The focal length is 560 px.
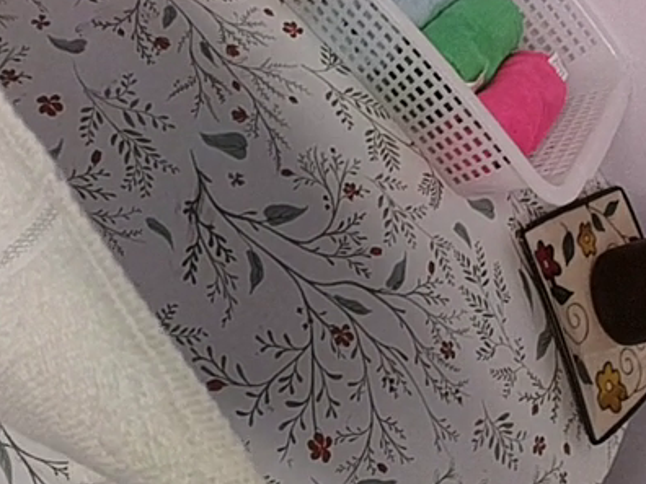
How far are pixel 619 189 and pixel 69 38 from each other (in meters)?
0.553

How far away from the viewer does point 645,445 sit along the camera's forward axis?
1.627ft

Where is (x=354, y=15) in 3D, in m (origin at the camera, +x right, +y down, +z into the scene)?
(0.023, -0.160, 0.371)

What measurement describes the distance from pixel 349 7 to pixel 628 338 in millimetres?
385

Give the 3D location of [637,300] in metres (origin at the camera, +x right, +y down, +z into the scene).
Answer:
(0.287, 0.049, 0.451)

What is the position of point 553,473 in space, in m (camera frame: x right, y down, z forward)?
(0.201, 0.196, 0.422)

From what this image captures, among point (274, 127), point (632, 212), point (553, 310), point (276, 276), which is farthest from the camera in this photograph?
point (632, 212)

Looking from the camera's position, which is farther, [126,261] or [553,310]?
[553,310]

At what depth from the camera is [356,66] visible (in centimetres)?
42.0

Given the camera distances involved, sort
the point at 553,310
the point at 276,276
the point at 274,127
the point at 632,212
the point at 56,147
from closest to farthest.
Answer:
the point at 56,147 < the point at 276,276 < the point at 274,127 < the point at 553,310 < the point at 632,212

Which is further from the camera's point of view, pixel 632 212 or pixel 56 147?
pixel 632 212

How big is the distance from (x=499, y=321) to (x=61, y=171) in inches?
13.62

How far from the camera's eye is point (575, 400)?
456 mm

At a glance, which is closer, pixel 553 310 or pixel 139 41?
pixel 139 41

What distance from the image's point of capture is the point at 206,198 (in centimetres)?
34.9

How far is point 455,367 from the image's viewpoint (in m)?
0.403

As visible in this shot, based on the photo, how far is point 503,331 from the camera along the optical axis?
0.436 m

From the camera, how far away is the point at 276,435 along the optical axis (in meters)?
0.325

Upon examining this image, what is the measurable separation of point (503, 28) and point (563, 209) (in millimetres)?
177

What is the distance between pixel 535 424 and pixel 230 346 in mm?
271

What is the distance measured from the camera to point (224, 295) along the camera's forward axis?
33.6cm

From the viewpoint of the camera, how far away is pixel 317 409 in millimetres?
343

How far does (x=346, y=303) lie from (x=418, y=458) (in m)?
0.122
